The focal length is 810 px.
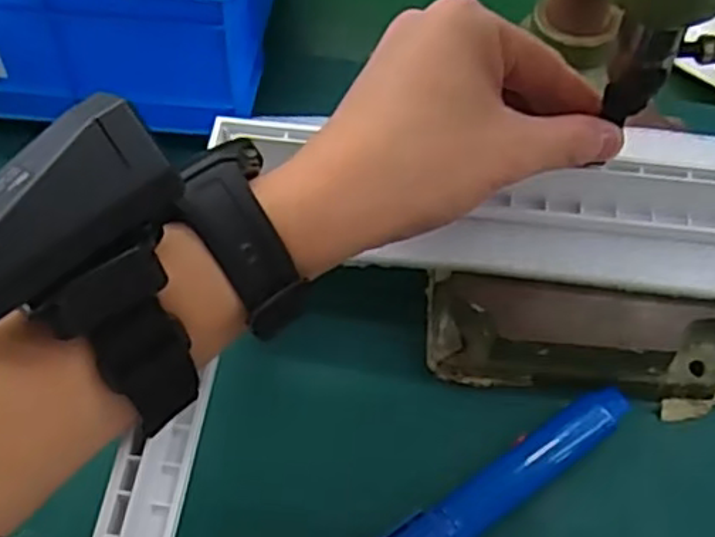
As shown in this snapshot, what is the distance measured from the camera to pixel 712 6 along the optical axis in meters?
0.264

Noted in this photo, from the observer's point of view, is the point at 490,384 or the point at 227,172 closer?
the point at 227,172

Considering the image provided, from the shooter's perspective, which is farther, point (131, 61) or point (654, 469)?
point (131, 61)

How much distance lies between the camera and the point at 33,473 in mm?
230

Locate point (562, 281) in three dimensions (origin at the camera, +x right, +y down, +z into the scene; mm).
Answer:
(86, 6, 344)

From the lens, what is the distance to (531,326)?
337mm

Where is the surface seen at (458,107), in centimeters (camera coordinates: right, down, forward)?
(3.4, -5.4, 27.7)

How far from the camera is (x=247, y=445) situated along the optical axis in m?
0.338

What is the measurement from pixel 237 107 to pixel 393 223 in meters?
0.170

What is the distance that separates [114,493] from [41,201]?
11.1 cm

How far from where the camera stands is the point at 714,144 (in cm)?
37.7

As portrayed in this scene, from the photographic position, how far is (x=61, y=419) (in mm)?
231

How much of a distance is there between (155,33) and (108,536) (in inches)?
9.05

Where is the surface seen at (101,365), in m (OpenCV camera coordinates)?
(-0.075, 0.028, 0.233)

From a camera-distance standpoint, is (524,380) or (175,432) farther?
(524,380)

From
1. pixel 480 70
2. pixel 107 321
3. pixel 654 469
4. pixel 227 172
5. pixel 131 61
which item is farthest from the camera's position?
pixel 131 61

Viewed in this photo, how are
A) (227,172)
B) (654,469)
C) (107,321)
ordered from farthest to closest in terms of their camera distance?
(654,469)
(227,172)
(107,321)

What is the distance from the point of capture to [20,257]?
20.2cm

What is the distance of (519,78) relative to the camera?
0.301 metres

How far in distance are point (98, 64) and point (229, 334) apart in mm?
197

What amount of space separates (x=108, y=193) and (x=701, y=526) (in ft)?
0.864

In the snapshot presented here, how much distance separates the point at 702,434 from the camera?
348 millimetres

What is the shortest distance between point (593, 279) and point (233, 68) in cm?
19.6
